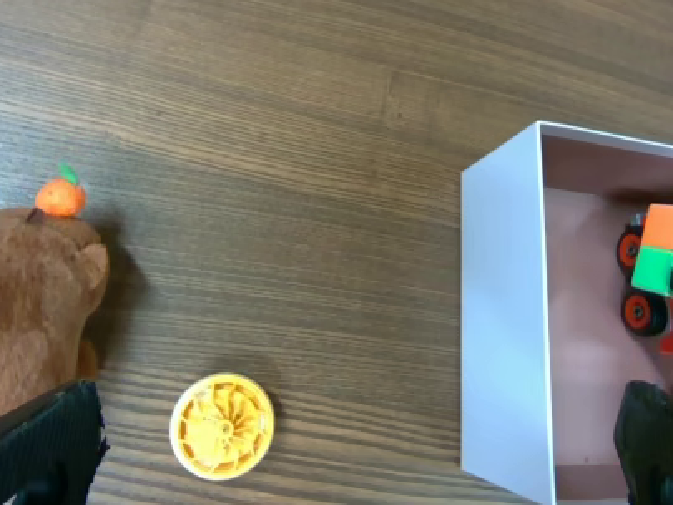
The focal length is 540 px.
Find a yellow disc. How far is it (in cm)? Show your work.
Position in the image: (221, 426)
Edge pixels: (221, 374), (221, 479)
Apparent size = 479 − 374 = 105 px
True size ≈ 5.0 cm
Distance from the camera = focal length × true size ÷ apparent size = 540 × 5.0 ÷ 105 = 25.7 cm
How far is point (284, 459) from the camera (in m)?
0.298
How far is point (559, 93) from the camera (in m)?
0.415
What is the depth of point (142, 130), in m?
0.320
